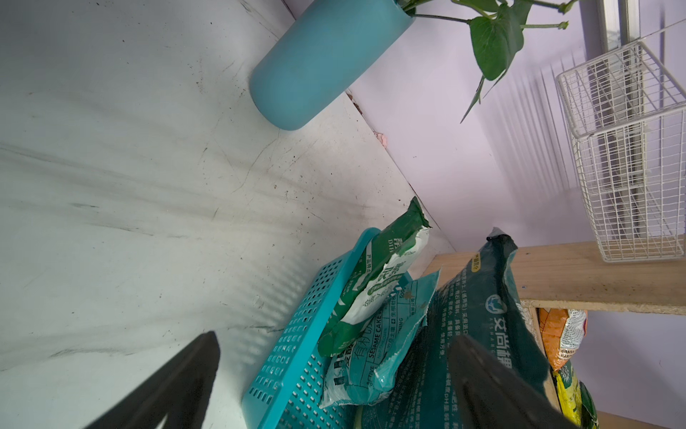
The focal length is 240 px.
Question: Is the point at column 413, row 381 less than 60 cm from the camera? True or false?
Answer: true

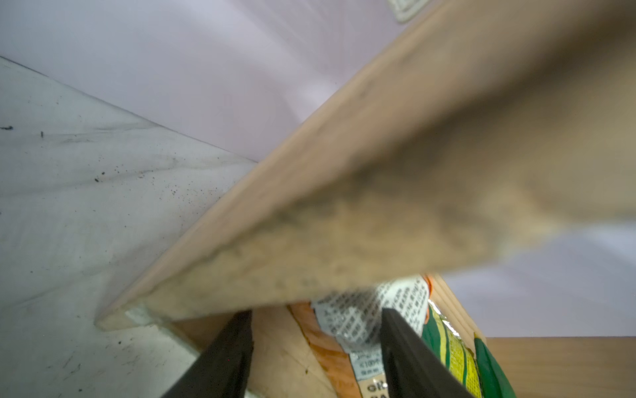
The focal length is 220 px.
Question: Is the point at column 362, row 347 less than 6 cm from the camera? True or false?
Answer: false

